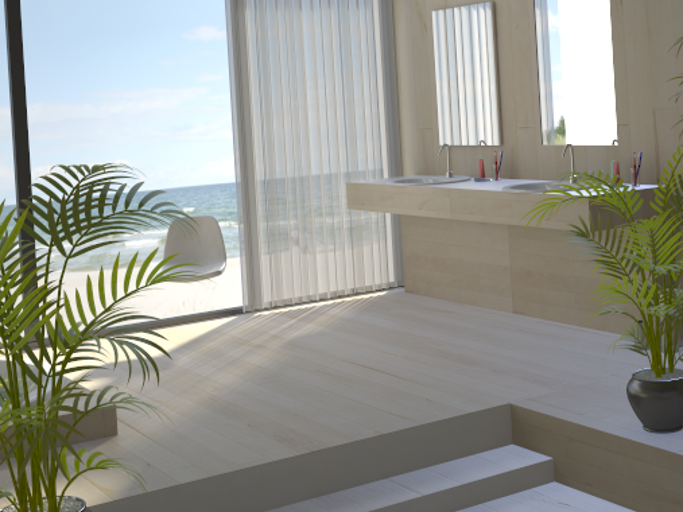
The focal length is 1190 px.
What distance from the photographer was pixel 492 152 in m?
7.23

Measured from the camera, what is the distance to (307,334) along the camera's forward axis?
688cm

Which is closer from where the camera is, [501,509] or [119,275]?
[501,509]

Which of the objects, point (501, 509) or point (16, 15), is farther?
point (16, 15)

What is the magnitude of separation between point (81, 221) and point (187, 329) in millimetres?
3925

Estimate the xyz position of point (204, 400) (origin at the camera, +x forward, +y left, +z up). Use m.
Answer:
(5.56, 0.60, -0.64)

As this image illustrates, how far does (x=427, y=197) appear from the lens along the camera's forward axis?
695 cm

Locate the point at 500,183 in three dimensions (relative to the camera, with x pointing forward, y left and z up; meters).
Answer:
(6.79, -0.91, 0.41)

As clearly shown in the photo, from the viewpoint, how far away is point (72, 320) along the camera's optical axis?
11.2 feet

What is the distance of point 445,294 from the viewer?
764 centimetres

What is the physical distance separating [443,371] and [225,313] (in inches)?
89.9

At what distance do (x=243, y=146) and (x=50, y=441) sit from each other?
452 centimetres

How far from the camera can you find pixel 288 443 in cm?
475

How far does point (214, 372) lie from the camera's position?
20.1 feet

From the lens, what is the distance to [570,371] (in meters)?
5.51

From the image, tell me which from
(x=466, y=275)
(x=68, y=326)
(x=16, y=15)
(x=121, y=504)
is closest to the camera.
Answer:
(x=121, y=504)

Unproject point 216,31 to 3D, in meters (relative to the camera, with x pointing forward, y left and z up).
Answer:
(17.60, 1.85, 3.30)

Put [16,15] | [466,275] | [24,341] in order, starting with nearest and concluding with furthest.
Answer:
[24,341], [16,15], [466,275]

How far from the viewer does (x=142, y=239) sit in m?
17.7

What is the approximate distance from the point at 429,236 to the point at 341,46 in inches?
54.4

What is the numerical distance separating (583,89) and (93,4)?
12.1 metres

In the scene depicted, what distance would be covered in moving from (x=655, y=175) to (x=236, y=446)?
260 cm

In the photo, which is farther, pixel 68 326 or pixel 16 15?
pixel 68 326
